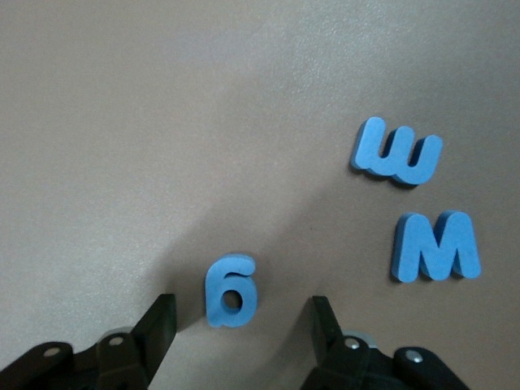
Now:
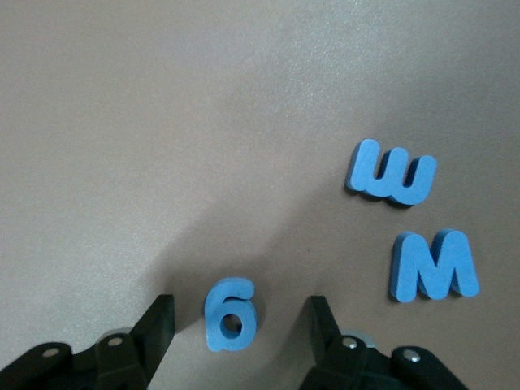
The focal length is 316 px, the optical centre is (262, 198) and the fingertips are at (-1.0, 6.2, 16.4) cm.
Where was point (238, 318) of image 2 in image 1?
[239, 294]
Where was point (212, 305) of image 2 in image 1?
[212, 282]
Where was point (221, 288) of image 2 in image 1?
[222, 263]
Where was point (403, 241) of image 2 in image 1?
[406, 222]
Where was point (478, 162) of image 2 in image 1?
[483, 144]
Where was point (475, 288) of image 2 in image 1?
[477, 269]
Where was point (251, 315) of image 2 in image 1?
[252, 292]
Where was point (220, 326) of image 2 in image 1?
[220, 301]
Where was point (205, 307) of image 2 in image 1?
[206, 286]
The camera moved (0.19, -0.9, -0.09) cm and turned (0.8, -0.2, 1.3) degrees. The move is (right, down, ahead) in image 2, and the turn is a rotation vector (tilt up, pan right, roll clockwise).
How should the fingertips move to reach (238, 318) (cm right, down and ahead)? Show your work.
In image 1: (239, 294)
Lens distortion: small
Without the rotation = (239, 294) rotated by (-0.8, 0.2, -1.3) degrees = (242, 299)
Shift in y = 299 - 318 = -19 px
Pixels from centre = 299 - 198 = 101 px
Depth = (focal length * move down - pixels from centre * move ahead) / shift = (316 * (-0.9) - 101 * (-0.09)) / (-19) = (-284.4 - (-9.09)) / (-19) = -275.31 / (-19) = 14.5 cm
Right of the camera = (x - centre x) * depth / focal length = (238 - 262) * 14.5 / 316 = -1.1 cm
Down from the camera = (y - centre y) * depth / focal length = (318 - 198) * 14.5 / 316 = 5.5 cm
Offset = (right, down, depth) - fingertips = (-1.1, 5.5, 14.5) - (-1.0, 6.2, 16.4) = (-0.1, -0.7, -1.9) cm
Between the fingers? yes
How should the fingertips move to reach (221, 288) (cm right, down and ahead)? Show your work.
In image 1: (222, 263)
Lens distortion: small
Without the rotation = (222, 263) rotated by (-0.8, 0.2, -1.3) degrees = (225, 268)
Shift in y = 268 - 288 = -20 px
Pixels from centre = 268 - 198 = 70 px
Depth = (focal length * move down - pixels from centre * move ahead) / shift = (316 * (-0.9) - 70 * (-0.09)) / (-20) = (-284.4 - (-6.3)) / (-20) = -278.1 / (-20) = 13.9 cm
Right of the camera = (x - centre x) * depth / focal length = (221 - 262) * 13.9 / 316 = -1.8 cm
Down from the camera = (y - centre y) * depth / focal length = (288 - 198) * 13.9 / 316 = 4.0 cm
Offset = (right, down, depth) - fingertips = (-1.8, 4.0, 13.9) - (-1.0, 6.2, 16.4) = (-0.8, -2.2, -2.5) cm
Between the fingers? no
